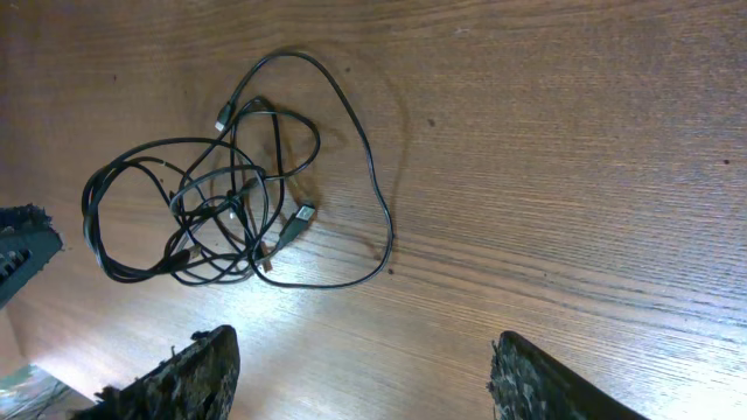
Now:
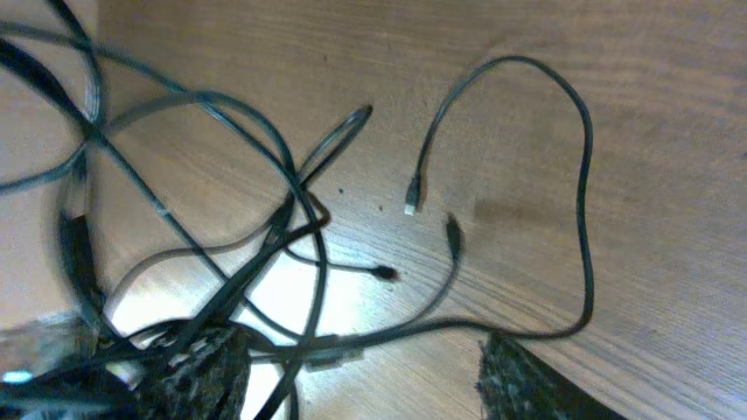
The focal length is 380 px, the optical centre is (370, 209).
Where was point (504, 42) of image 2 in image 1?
[211, 32]
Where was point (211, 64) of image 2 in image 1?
[41, 109]
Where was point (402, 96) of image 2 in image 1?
[170, 92]
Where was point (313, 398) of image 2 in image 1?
hidden
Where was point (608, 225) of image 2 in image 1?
[306, 142]
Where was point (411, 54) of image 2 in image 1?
[164, 57]
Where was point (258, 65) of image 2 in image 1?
[74, 99]
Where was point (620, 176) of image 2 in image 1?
[299, 105]
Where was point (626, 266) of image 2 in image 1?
[324, 166]
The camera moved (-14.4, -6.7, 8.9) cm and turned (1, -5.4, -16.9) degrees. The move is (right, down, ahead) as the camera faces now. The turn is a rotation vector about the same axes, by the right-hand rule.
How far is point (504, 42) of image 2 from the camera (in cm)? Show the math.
Match in image 1: (211, 32)
Lens distortion: small
Corrected for the turn = (211, 32) rotated by (-1, 5.4, 16.9) degrees = (307, 13)
Disparity in x = 307 - 504 = -197 px
Pixels from centre = 307 - 370 = -63 px
Depth = (focal length × move right - pixels from centre × move ahead) / disparity = (380 × (-14.4) - (-63) × 8.9) / (-197) = (-5472 - (-560.7)) / (-197) = -4911.3 / (-197) = 24.9 cm
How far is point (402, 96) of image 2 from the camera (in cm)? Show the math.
Match in image 1: (170, 92)
Lens distortion: small
Corrected for the turn = (170, 92) rotated by (-1, 5.4, 16.9) degrees = (253, 58)
Disparity in x = 253 - 402 = -149 px
Pixels from centre = 253 - 370 = -117 px
Depth = (focal length × move right - pixels from centre × move ahead) / disparity = (380 × (-14.4) - (-117) × 8.9) / (-149) = (-5472 - (-1041.3)) / (-149) = -4430.7 / (-149) = 29.7 cm
